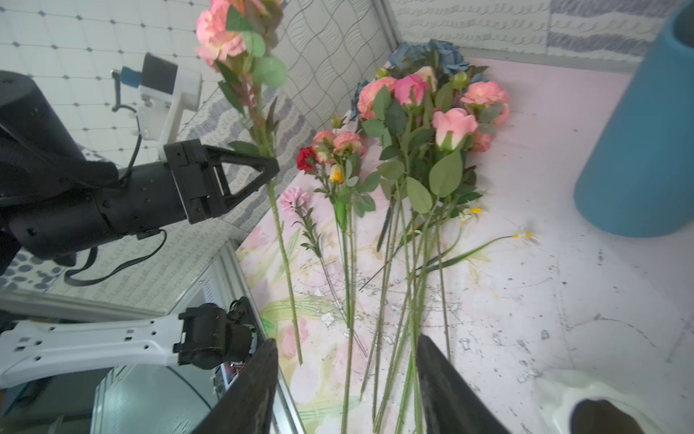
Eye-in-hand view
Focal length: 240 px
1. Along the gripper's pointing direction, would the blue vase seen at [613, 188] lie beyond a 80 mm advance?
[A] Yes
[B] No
A
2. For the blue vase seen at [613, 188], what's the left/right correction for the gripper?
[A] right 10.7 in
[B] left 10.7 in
A
